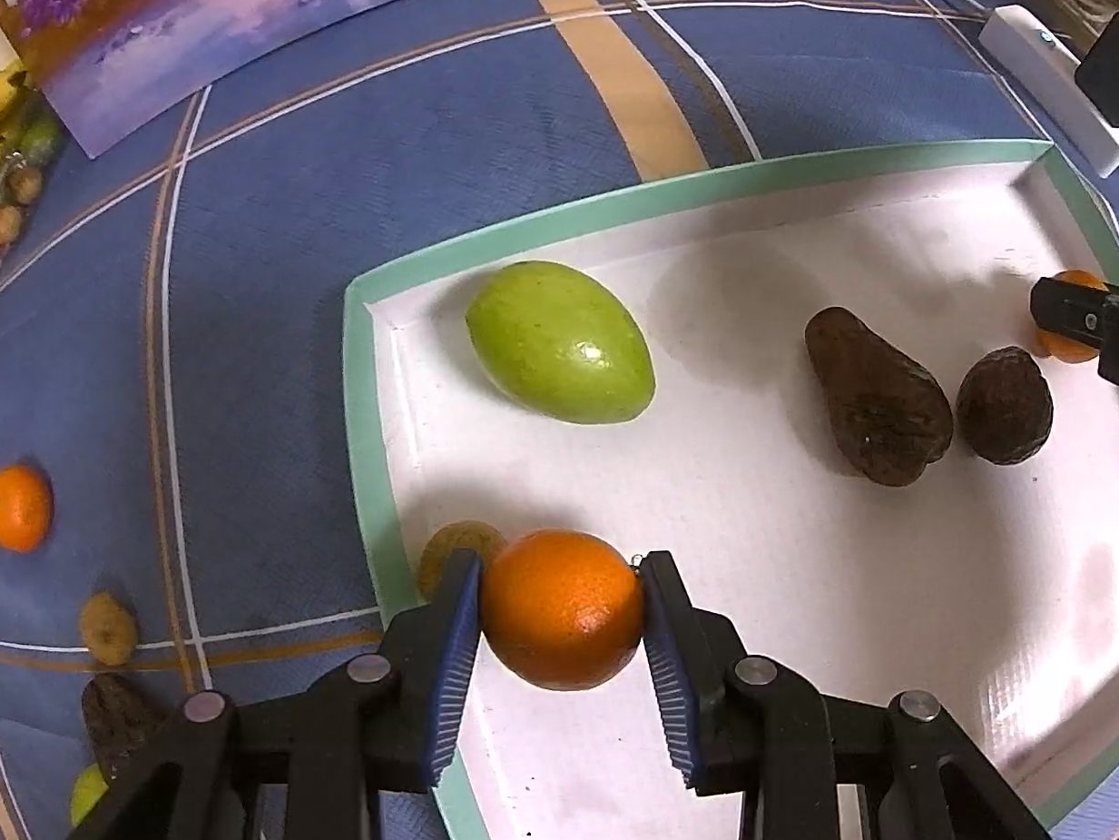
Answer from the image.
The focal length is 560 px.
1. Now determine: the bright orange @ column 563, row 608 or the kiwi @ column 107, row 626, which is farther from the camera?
The kiwi
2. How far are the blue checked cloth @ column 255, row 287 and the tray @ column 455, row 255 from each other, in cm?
~9.1 centimetres
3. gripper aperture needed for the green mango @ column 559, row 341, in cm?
~3.7 centimetres
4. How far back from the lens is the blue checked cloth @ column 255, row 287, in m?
~0.186 metres
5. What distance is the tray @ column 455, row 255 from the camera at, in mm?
~152 millimetres
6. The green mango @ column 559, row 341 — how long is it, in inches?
~2.1 inches
